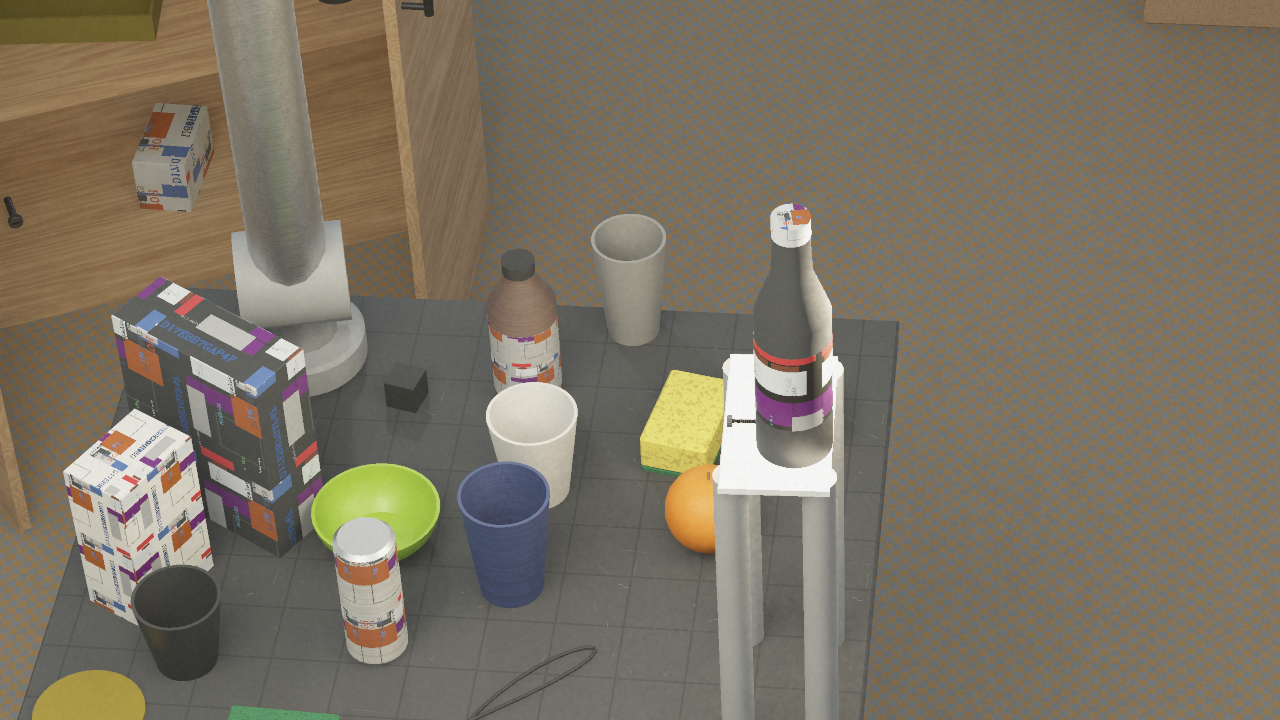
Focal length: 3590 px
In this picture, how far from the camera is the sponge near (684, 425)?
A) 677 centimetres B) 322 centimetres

B)

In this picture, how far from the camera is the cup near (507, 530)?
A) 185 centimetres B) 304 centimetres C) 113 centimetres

B)

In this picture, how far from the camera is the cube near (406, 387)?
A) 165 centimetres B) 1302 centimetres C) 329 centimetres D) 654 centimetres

C)

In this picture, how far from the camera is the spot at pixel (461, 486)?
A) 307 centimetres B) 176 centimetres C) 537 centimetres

A)

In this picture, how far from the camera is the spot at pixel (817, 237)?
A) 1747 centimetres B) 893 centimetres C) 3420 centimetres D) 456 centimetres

D)

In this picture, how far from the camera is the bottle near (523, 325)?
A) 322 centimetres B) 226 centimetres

A)

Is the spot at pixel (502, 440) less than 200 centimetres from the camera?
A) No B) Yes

A)

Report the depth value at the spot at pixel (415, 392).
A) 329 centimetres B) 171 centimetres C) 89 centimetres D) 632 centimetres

A)

